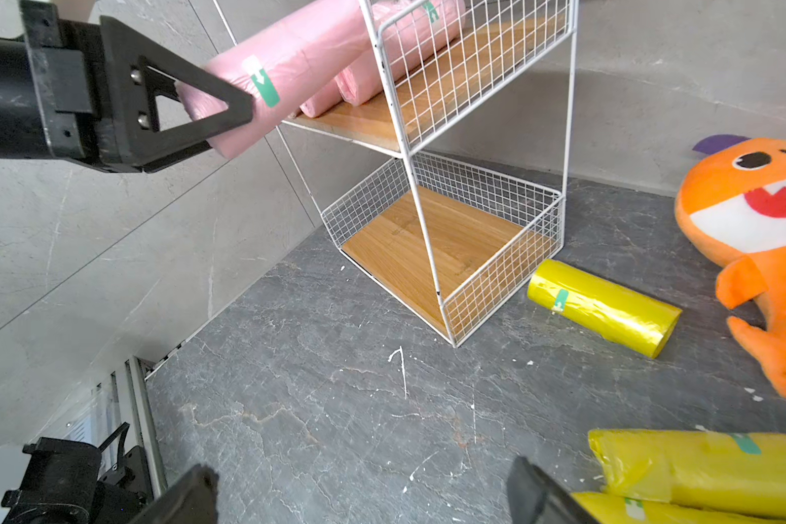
<question>If air were blown at the orange plush shark from the photo's middle outward, which way would the orange plush shark be pushed, left or right? Answer in JSON.</question>
<answer>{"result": "right"}</answer>
<question>If a robot used the orange plush shark's position as its estimate of where the stray pink roll at x=298, y=52 is, which way would that estimate be off in the image, left or right? Answer in JSON.</question>
<answer>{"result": "right"}</answer>
<question>If the arm must stay on the far side of the stray pink roll at x=298, y=52 from the yellow roll at x=626, y=316, which side of the stray pink roll at x=298, y=52 should it be on, right or left? Answer in JSON.</question>
<answer>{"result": "left"}</answer>
<question>In a coordinate system for this image where y increases upward, would the yellow roll at x=626, y=316 get a higher y value than the stray pink roll at x=298, y=52? Answer in JSON.</question>
<answer>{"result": "no"}</answer>
<question>If a banner gradually covered the image from the bottom up, which of the orange plush shark or the yellow roll at x=626, y=316 would be hidden first? Answer in JSON.</question>
<answer>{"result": "the yellow roll"}</answer>
<question>If you ran a tape measure from the lens to each object, which of the stray pink roll at x=298, y=52 or the yellow roll at x=626, y=316 would give the larger reading? Answer in JSON.</question>
<answer>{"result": "the yellow roll"}</answer>
